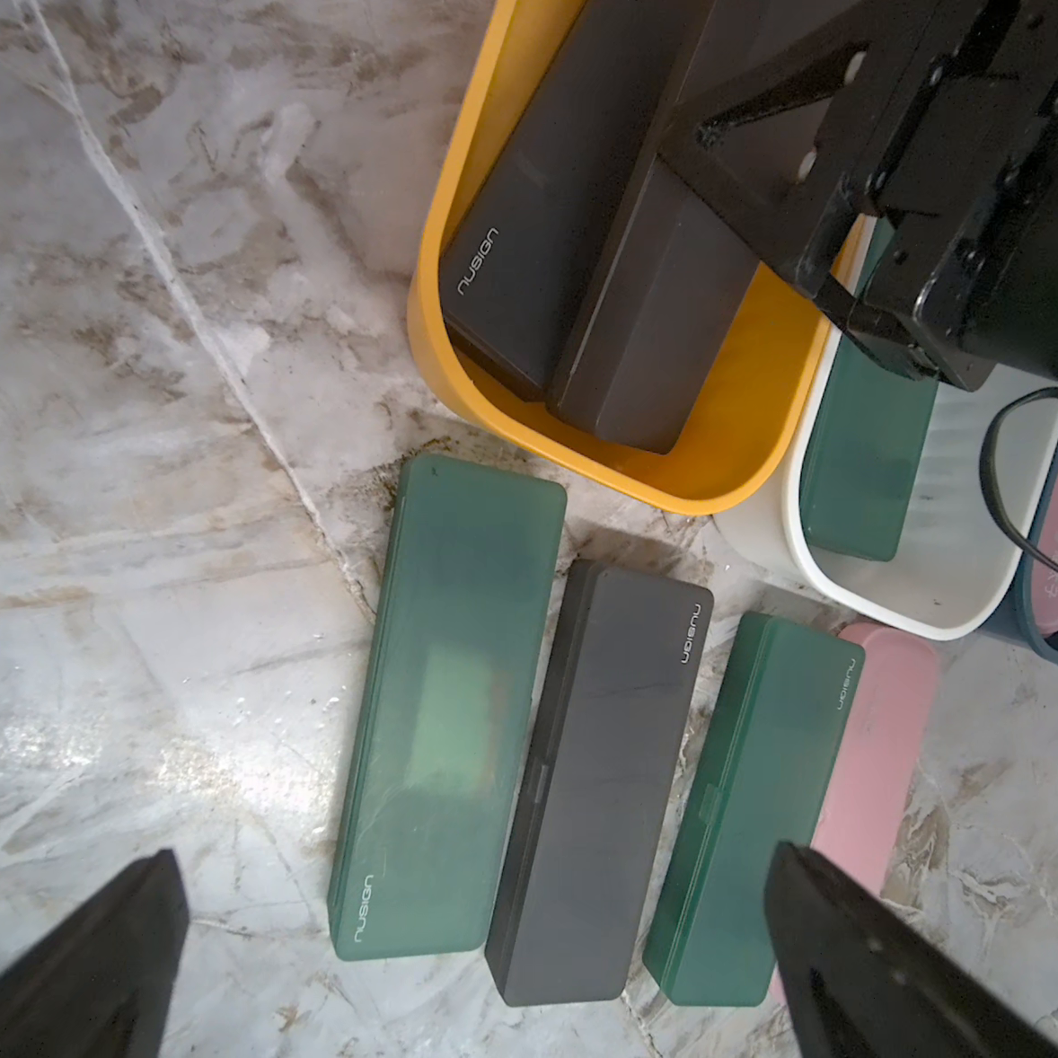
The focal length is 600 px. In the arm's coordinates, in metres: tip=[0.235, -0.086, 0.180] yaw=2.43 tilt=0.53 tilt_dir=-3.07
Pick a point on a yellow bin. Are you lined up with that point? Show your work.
Yellow bin: pixel (722, 461)
Going straight down, the gripper lands at: (321, 630)
Error right in the image ≈ 0.157 m
Error up in the image ≈ 0.065 m
Image right, in the arm's axes = (cos(yaw), sin(yaw)) = (cos(2.43), sin(2.43)) = (-0.757, 0.653)
Image up, in the arm's axes = (-sin(yaw), cos(yaw)) = (-0.653, -0.757)
Move = error right * image right + error up * image up = 0.157 * (-0.757, 0.653) + 0.065 * (-0.653, -0.757) = (-0.161, 0.053) m
New position = tip + move = (0.235, -0.086) + (-0.161, 0.053) = (0.074, -0.033) m
Length of the move = sqrt((-0.161)^2 + 0.053^2) = 0.169 m
Lined up (within 0.02 m)? 0.169 >= 0.02, so no
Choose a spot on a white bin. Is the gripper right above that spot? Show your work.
White bin: pixel (931, 592)
Going straight down, the gripper lands at: (321, 630)
Error right in the image ≈ 0.306 m
Error up in the image ≈ 0.001 m
Image right, in the arm's axes = (cos(yaw), sin(yaw)) = (cos(2.43), sin(2.43)) = (-0.757, 0.653)
Image up, in the arm's axes = (-sin(yaw), cos(yaw)) = (-0.653, -0.757)
Move = error right * image right + error up * image up = 0.306 * (-0.757, 0.653) + 0.001 * (-0.653, -0.757) = (-0.232, 0.199) m
New position = tip + move = (0.235, -0.086) + (-0.232, 0.199) = (0.003, 0.113) m
Length of the move = sqrt((-0.232)^2 + 0.199^2) = 0.306 m
Lined up (within 0.02 m)? 0.306 >= 0.02, so no
